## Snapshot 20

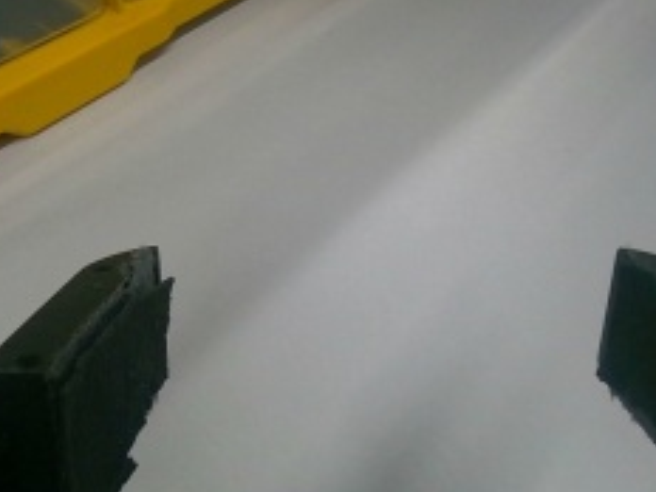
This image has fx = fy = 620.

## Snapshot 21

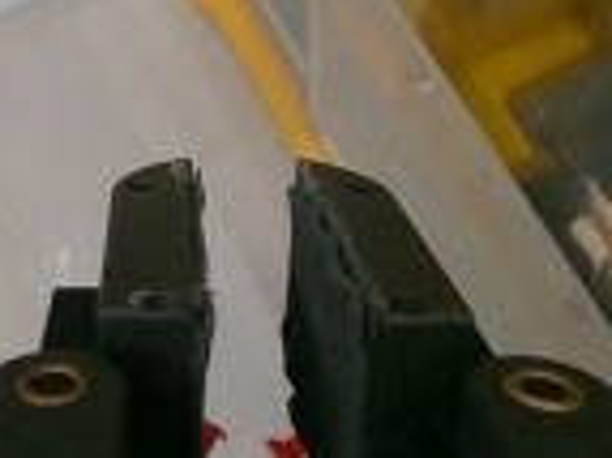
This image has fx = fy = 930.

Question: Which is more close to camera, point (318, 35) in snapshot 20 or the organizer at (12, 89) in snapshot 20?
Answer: organizer at (12, 89) in snapshot 20

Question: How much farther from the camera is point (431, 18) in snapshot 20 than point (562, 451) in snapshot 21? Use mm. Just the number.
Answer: 245

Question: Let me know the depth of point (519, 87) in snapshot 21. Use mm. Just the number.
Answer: 216

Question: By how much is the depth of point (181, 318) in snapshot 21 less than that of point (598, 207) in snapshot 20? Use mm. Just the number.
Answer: 166

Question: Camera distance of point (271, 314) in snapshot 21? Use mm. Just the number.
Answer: 316

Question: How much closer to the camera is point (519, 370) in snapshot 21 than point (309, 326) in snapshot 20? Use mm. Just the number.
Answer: 126

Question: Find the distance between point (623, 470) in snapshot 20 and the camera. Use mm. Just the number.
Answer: 178

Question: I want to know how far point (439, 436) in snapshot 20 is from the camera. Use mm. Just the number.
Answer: 182

